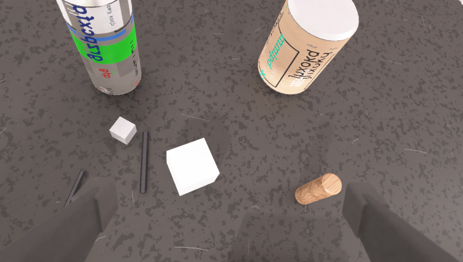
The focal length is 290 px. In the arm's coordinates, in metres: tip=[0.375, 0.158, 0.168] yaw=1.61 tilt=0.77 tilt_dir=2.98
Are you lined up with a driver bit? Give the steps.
Driver bit: at (144, 162)
Where the gripper would land if lowered straight down: (196, 226)
Error right in the image ≈ -0.056 m
Error up in the image ≈ 0.058 m
Image right, in the arm's axes = (cos(yaw), sin(yaw)) = (cos(1.61), sin(1.61)) = (-0.039, 0.999)
Image up, in the arm's axes = (-sin(yaw), cos(yaw)) = (-0.999, -0.039)
Move = error right * image right + error up * image up = -0.056 * (-0.039, 0.999) + 0.058 * (-0.999, -0.039) = (-0.056, -0.058) m
Goal = tip + move = (0.375, 0.158) + (-0.056, -0.058) = (0.319, 0.100) m
Length of the move = sqrt((-0.056)^2 + (-0.058)^2) = 0.081 m
Lined up (within 0.02 m)? 0.081 >= 0.02, so no
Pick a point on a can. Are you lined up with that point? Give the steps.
Can: at (105, 42)
Where the gripper would land if lowered straight down: (196, 226)
Error right in the image ≈ -0.091 m
Error up in the image ≈ 0.133 m
Image right, in the arm's axes = (cos(yaw), sin(yaw)) = (cos(1.61), sin(1.61)) = (-0.039, 0.999)
Image up, in the arm's axes = (-sin(yaw), cos(yaw)) = (-0.999, -0.039)
Move = error right * image right + error up * image up = -0.091 * (-0.039, 0.999) + 0.133 * (-0.999, -0.039) = (-0.129, -0.096) m
Goal = tip + move = (0.375, 0.158) + (-0.129, -0.096) = (0.246, 0.062) m
Length of the move = sqrt((-0.129)^2 + (-0.096)^2) = 0.161 m
Lined up (within 0.02 m)? 0.161 >= 0.02, so no
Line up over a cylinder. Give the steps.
Cylinder: at (319, 189)
Where the gripper would land if lowered straight down: (196, 226)
Error right in the image ≈ 0.105 m
Error up in the image ≈ 0.033 m
Image right, in the arm's axes = (cos(yaw), sin(yaw)) = (cos(1.61), sin(1.61)) = (-0.039, 0.999)
Image up, in the arm's axes = (-sin(yaw), cos(yaw)) = (-0.999, -0.039)
Move = error right * image right + error up * image up = 0.105 * (-0.039, 0.999) + 0.033 * (-0.999, -0.039) = (-0.037, 0.104) m
Goal = tip + move = (0.375, 0.158) + (-0.037, 0.104) = (0.338, 0.262) m
Length of the move = sqrt((-0.037)^2 + 0.104^2) = 0.110 m
Lined up before moving (within 0.02 m)? 0.110 >= 0.02, so no
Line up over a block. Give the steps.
Block: at (191, 166)
Where the gripper would land if lowered straight down: (196, 226)
Error right in the image ≈ -0.010 m
Error up in the image ≈ 0.049 m
Image right, in the arm's axes = (cos(yaw), sin(yaw)) = (cos(1.61), sin(1.61)) = (-0.039, 0.999)
Image up, in the arm's axes = (-sin(yaw), cos(yaw)) = (-0.999, -0.039)
Move = error right * image right + error up * image up = -0.010 * (-0.039, 0.999) + 0.049 * (-0.999, -0.039) = (-0.049, -0.012) m
Goal = tip + move = (0.375, 0.158) + (-0.049, -0.012) = (0.326, 0.146) m
Length of the move = sqrt((-0.049)^2 + (-0.012)^2) = 0.050 m
Lined up before moving (within 0.02 m)? 0.050 >= 0.02, so no
